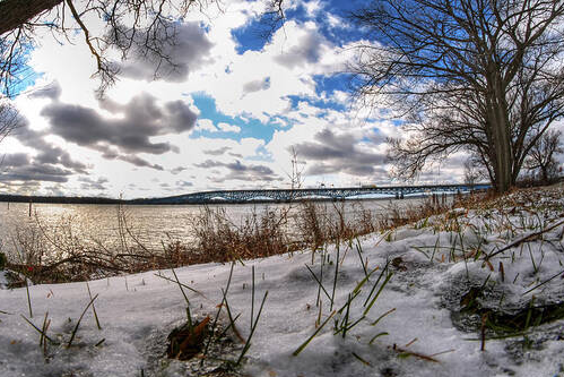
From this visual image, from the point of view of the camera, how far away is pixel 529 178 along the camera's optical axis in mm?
15572

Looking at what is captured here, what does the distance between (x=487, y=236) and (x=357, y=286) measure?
1.11 meters

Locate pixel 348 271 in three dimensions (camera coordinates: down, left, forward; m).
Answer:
(0.46, -0.36, 1.73)

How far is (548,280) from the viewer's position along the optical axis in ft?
4.38

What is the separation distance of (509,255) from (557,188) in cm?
389

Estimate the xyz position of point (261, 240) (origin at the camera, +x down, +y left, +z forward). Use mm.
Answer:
(941, 389, 5541)

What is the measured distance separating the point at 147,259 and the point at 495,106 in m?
11.1

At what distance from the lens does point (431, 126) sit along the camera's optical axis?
48.8ft

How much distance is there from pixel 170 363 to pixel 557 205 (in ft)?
10.7

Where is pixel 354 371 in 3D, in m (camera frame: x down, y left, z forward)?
(0.58, -0.23, 1.00)

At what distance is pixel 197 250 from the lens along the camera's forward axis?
617cm

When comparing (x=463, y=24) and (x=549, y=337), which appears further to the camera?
(x=463, y=24)

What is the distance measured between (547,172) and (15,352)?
64.0 feet

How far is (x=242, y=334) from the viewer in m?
1.22

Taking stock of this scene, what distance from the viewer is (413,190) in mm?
41893

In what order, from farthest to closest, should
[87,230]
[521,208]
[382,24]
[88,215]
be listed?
[88,215], [87,230], [382,24], [521,208]

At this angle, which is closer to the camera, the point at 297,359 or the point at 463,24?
the point at 297,359

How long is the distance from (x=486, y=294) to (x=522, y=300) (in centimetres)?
12

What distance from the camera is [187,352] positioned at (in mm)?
1136

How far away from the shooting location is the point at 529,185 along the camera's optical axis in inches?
536

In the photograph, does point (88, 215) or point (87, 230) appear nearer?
point (87, 230)

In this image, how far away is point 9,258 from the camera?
703 centimetres

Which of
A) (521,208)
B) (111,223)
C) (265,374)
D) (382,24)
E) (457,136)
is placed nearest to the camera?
(265,374)
